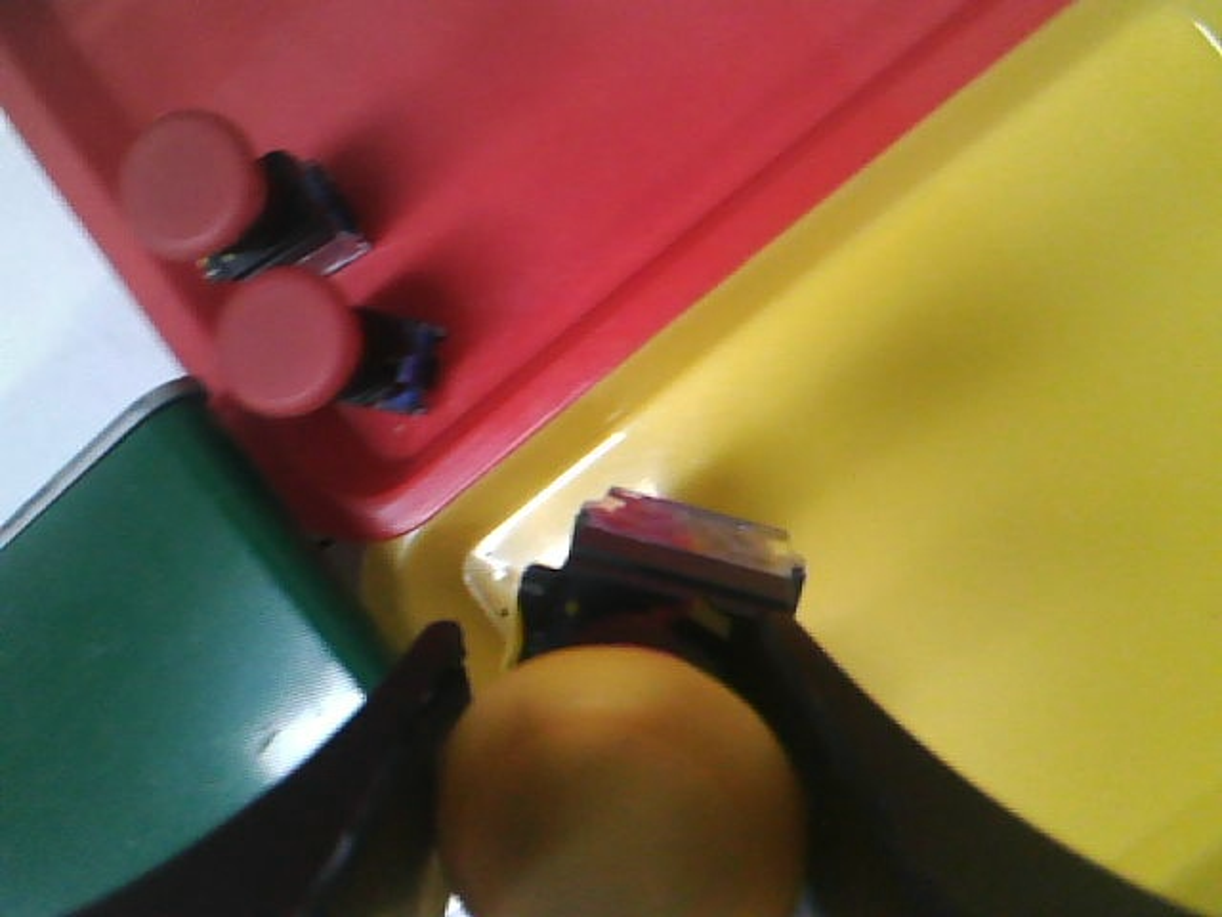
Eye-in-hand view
What would you say the width of the red-capped button at pixel column 291, row 342 is (centimeters)?
=> 3.8 centimeters
The red-capped button at pixel column 291, row 342 and the yellow tray at pixel column 957, row 383: which is further from the camera?
=> the yellow tray
camera to the red tray at pixel column 558, row 170 distance pls
Answer in centimeters.
=> 30.8 centimeters
